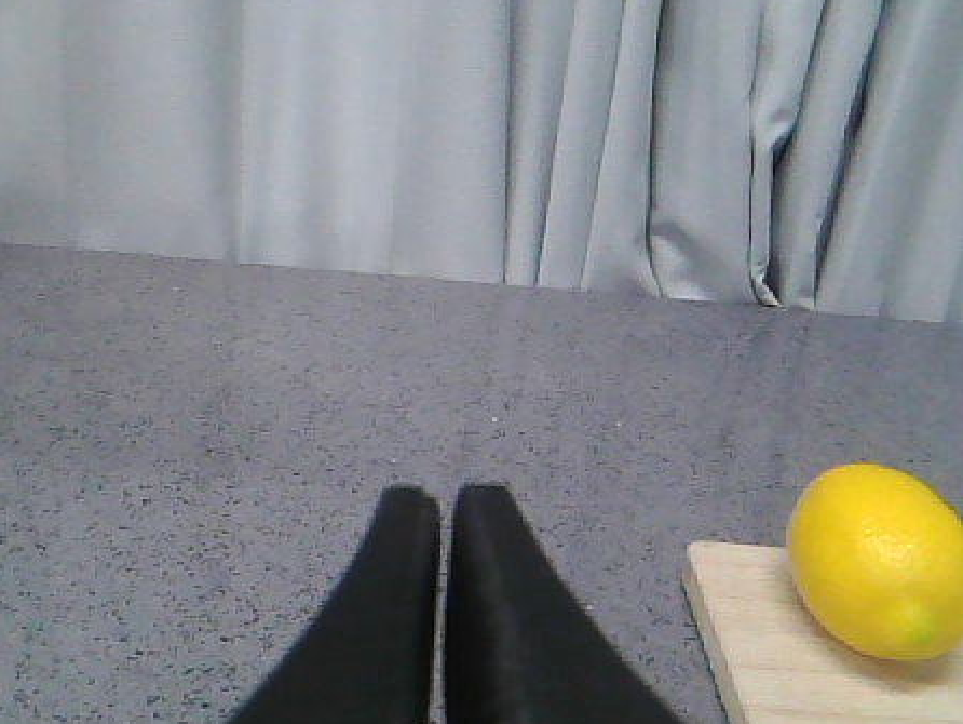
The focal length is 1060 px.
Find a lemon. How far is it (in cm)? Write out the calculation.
Location: (882, 552)
Opposite edges: (822, 624), (944, 502)
Apparent span = sqrt((944 - 822)^2 + (624 - 502)^2) = 173 px
Real span: about 6.7 cm
Distance from the camera = focal length * real span / apparent span = 1060 * 6.7 / 173 = 41.1 cm
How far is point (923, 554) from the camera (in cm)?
39.5
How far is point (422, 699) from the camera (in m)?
0.086
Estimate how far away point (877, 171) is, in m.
0.759
